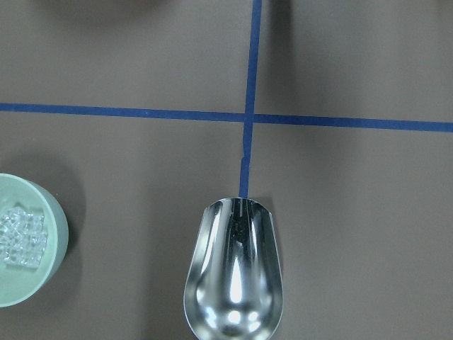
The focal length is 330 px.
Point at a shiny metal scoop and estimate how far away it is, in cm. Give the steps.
Position in the image: (233, 277)
Edges: (189, 269), (279, 269)
Size in pixels = 279 − 189 = 90 px
Real size ≈ 9.4 cm
Depth = focal length × real size ÷ size in pixels = 330 × 9.4 ÷ 90 = 34.5 cm
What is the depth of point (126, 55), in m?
0.39
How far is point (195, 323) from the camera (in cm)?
33.1
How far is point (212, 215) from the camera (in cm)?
35.0
